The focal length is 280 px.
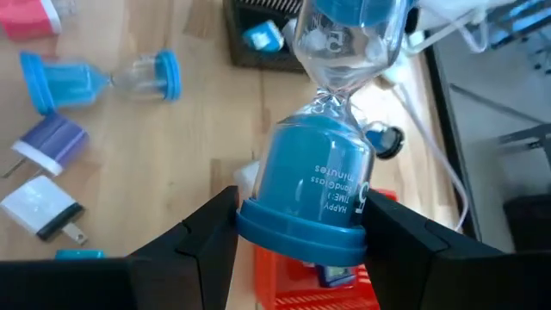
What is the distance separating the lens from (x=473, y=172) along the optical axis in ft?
7.11

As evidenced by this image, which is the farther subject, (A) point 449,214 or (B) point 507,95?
(B) point 507,95

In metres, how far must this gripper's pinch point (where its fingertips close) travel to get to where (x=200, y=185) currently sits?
0.17

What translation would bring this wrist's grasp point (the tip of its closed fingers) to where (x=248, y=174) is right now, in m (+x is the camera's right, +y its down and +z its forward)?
(-0.033, 0.001, 0.142)

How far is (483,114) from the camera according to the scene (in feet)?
8.17

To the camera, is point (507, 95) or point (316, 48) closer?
point (316, 48)

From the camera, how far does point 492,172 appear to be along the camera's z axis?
229.5 centimetres

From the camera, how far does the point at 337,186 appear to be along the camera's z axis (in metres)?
0.08

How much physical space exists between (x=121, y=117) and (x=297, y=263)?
0.21 m

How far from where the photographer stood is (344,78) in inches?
3.58

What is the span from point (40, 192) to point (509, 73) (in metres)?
4.04

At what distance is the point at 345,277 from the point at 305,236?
221mm

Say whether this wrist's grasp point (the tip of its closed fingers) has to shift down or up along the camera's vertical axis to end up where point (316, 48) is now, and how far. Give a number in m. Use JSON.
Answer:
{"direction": "up", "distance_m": 0.052}

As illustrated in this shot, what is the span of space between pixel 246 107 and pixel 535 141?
3535 mm

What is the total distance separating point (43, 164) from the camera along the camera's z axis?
179 millimetres

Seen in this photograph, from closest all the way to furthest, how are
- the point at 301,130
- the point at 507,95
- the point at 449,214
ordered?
1. the point at 301,130
2. the point at 449,214
3. the point at 507,95

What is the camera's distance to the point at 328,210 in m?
0.08

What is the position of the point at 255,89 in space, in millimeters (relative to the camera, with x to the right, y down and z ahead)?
(-21, -70, 312)

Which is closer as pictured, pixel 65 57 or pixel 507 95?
pixel 65 57

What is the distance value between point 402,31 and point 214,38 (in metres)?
0.25

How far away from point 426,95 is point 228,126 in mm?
381

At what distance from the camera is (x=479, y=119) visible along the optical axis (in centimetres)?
243.1

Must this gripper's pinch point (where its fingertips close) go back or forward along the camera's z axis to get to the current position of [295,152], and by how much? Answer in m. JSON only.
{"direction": "back", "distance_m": 0.026}

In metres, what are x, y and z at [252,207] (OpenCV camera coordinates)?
(-0.006, 0.016, 0.082)

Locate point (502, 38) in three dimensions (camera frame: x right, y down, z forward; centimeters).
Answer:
(245.4, -122.9, 297.9)

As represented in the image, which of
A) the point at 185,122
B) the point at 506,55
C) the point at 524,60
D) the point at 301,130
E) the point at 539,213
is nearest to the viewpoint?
the point at 301,130

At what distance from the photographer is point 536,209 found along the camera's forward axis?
2081mm
